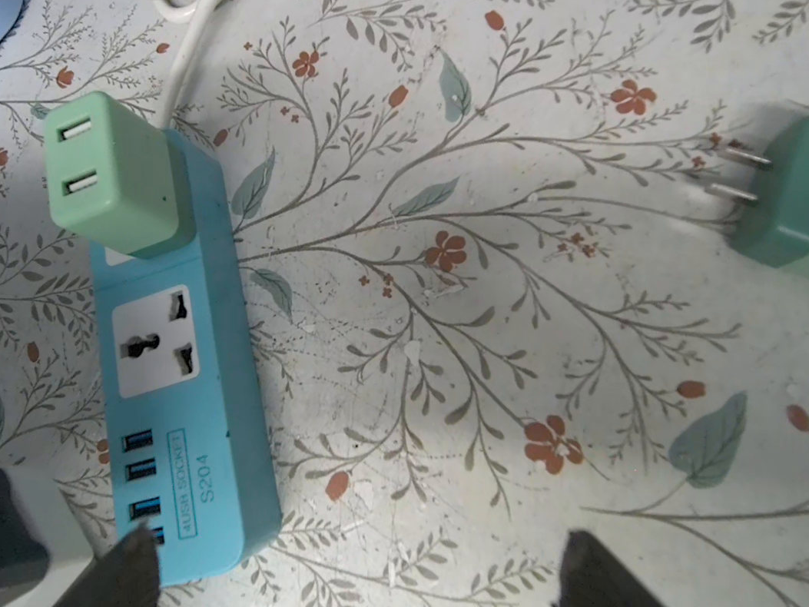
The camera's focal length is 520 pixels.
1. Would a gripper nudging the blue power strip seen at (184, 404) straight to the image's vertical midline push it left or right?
Right.
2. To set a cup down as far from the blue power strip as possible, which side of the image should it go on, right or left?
Right.
